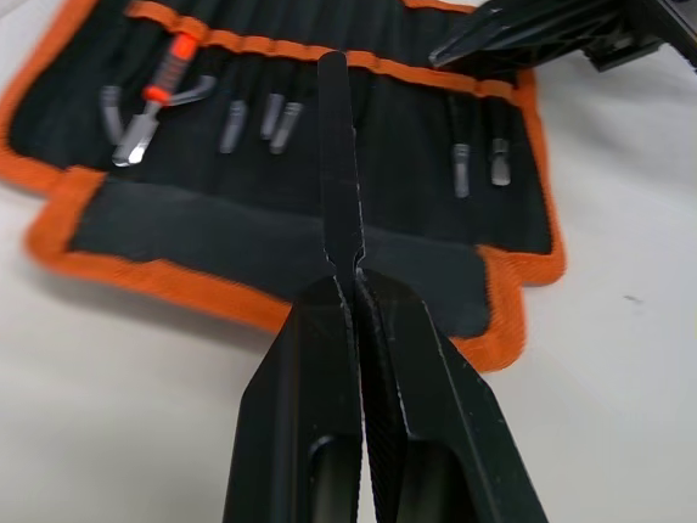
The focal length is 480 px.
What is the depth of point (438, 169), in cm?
18.9
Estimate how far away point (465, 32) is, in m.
0.210
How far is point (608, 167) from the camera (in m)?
0.205
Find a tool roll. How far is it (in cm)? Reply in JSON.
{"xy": [203, 220], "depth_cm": 16.0}
